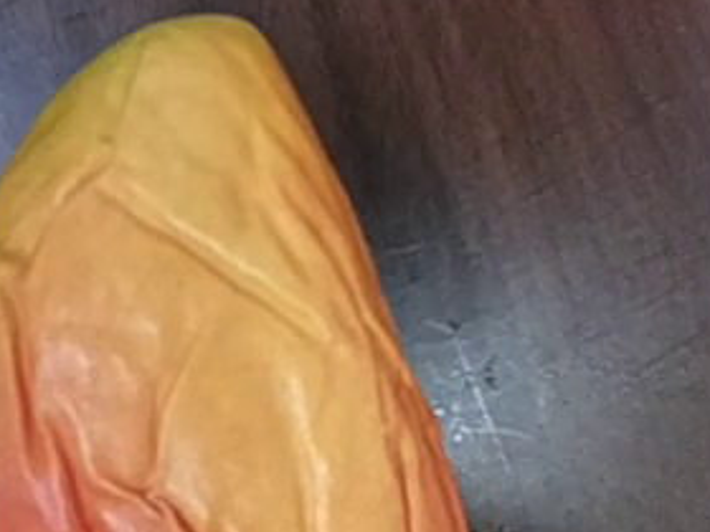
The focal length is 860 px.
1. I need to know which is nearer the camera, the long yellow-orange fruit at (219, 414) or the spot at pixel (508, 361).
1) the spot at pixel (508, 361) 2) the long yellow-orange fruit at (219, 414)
2)
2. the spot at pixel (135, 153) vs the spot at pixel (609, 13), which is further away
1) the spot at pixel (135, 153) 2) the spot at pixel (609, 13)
2)
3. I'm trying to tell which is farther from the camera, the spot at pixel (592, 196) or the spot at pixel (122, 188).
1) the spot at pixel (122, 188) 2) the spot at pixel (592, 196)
2)
